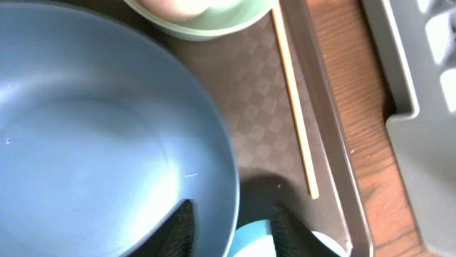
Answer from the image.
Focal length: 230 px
Prompt: on the wrist cam picture how far up or down is the brown tray near [233, 61] from where the fingers aim
I need it in mm. Positive means up.
Response: 38

Prompt: How much more forward travel do the fingers need to be level with the brown tray near [233, 61] in mm?
Response: 124

Prompt: Looking at the image, how far left or right of the fingertips is the brown tray near [233, 61] in mm? Positive means right.
Response: 4

